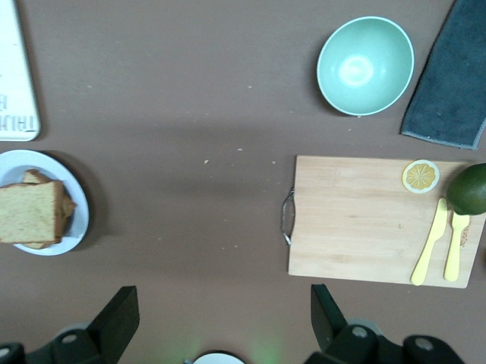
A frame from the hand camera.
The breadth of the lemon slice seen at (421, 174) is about 0.060 meters.
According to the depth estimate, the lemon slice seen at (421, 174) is 0.489 meters from the camera.
